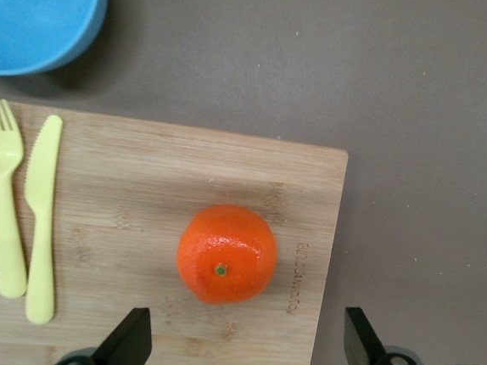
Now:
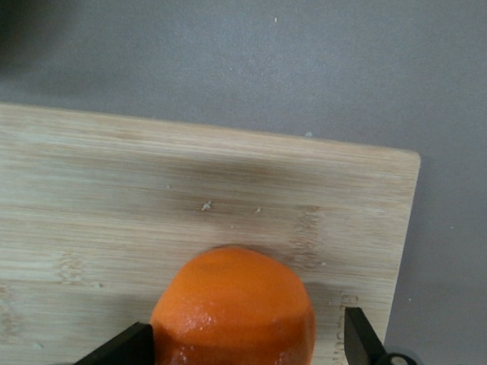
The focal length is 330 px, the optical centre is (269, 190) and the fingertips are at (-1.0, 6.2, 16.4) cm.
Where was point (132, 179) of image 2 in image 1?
[166, 162]
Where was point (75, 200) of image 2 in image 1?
[129, 174]
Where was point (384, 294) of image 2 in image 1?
[326, 243]
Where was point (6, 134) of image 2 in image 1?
[90, 131]
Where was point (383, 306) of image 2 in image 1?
[325, 251]
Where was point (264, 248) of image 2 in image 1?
[247, 208]
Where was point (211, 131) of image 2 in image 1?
[216, 133]
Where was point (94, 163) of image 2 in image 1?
[143, 151]
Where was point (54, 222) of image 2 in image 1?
[115, 188]
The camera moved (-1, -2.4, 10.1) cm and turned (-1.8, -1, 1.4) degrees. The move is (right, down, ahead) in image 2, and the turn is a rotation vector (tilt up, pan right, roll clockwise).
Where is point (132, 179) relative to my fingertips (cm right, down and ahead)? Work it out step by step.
Match in image 1: (166, 162)
Lens distortion: small
With the camera's turn undone = (166, 162) rotated by (1.8, 1, -1.4) degrees = (171, 154)
Parallax in x = 171 - 132 = 39 px
Pixels from centre = 171 - 269 = -98 px
Depth = (focal length * move right - pixels from centre * move ahead) / parallax = (330 * (-1) - (-98) * 10.1) / 39 = (-330 - (-989.8)) / 39 = 659.8 / 39 = 16.9 cm
Right of the camera = (x - centre x) * depth / focal length = (132 - 269) * 16.9 / 330 = -7.0 cm
Down from the camera = (y - centre y) * depth / focal length = (179 - 190) * 16.9 / 330 = -0.6 cm
From the fingertips = (right, down, depth) - fingertips = (-7.0, -0.6, 16.9) - (-1.0, 6.2, 16.4) = (-6.0, -6.8, 0.5) cm
Would the fingertips close on that exact spot? no
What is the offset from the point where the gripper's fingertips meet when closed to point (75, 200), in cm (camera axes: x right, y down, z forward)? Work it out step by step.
Match in image 1: (129, 174)
Lens distortion: small
With the camera's turn undone = (129, 174) rotated by (1.8, 1, -1.4) degrees = (135, 167)
Parallax in x = 135 - 75 = 60 px
Pixels from centre = 135 - 269 = -134 px
Depth = (focal length * move right - pixels from centre * move ahead) / parallax = (330 * (-1) - (-134) * 10.1) / 60 = (-330 - (-1353.4)) / 60 = 1023.4 / 60 = 17.1 cm
Right of the camera = (x - centre x) * depth / focal length = (75 - 269) * 17.1 / 330 = -10.1 cm
Down from the camera = (y - centre y) * depth / focal length = (200 - 190) * 17.1 / 330 = 0.5 cm
From the fingertips = (right, down, depth) - fingertips = (-10.1, 0.5, 17.1) - (-1.0, 6.2, 16.4) = (-9.1, -5.7, 0.7) cm
Would the fingertips close on that exact spot? no
